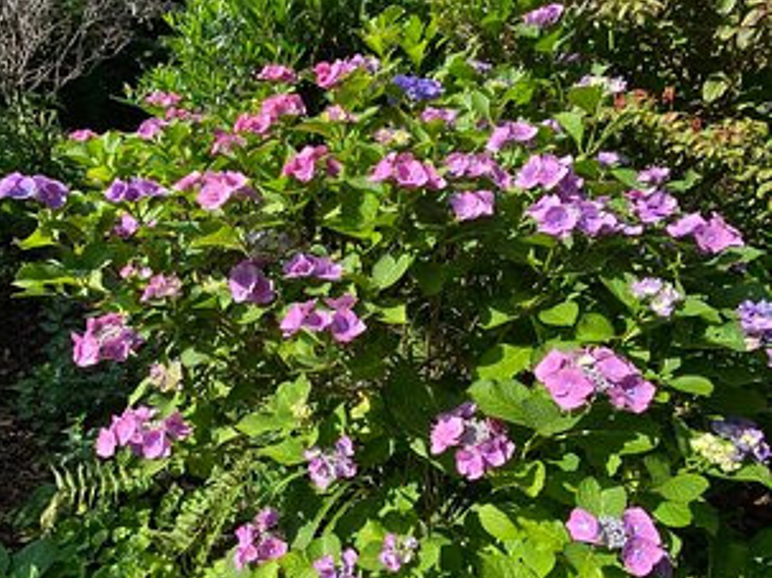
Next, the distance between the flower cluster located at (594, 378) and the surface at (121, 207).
The distance is about 0.67 m.
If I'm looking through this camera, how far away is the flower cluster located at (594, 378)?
I'd estimate 1.06 m.
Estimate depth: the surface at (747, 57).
About 1.69 m from the camera.
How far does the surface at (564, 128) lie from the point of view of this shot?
Around 1.39 m.
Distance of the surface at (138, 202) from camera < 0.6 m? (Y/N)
N
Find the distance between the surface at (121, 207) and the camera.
Somewhere near 1.23 m.
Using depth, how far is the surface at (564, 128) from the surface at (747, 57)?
My estimate is 0.55 m.
